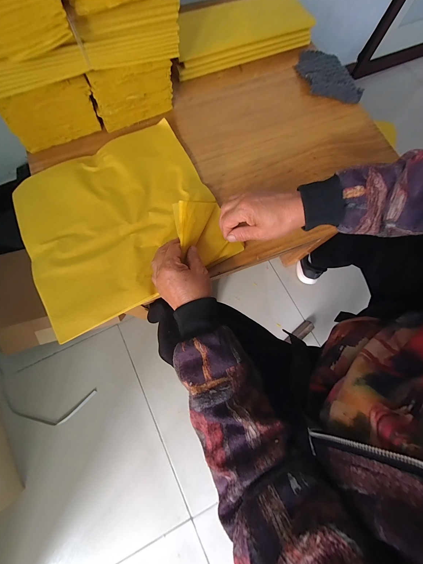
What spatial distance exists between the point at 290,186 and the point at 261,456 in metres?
0.404

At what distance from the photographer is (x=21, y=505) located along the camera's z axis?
649 mm

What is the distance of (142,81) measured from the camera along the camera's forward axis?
1.238 ft

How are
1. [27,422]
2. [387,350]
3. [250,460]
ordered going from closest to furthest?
[250,460]
[387,350]
[27,422]

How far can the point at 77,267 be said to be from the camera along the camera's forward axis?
1.150 ft

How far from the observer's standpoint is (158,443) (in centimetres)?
72.1

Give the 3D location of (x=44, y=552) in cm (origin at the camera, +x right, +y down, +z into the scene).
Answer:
(-44.3, 70.3, 62.3)

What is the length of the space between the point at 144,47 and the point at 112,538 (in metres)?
1.155

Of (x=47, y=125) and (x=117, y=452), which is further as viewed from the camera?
(x=117, y=452)

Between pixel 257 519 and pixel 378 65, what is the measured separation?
1.781m

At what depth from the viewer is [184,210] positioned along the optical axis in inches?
12.61

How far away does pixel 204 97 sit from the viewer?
18.03 inches

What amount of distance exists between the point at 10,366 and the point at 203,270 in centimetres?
82.3

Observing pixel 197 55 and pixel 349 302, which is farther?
pixel 349 302

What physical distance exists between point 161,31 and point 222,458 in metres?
0.593

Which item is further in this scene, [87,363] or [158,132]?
[87,363]

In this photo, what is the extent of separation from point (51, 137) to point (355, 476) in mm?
614

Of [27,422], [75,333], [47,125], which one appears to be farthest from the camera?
[27,422]

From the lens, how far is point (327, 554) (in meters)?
0.172

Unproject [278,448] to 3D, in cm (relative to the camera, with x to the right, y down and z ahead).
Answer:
(6.5, 16.4, 24.7)

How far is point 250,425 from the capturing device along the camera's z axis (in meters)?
0.252

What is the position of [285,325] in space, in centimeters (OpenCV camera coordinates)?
(25.2, 14.3, 84.5)

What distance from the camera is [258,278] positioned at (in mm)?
876
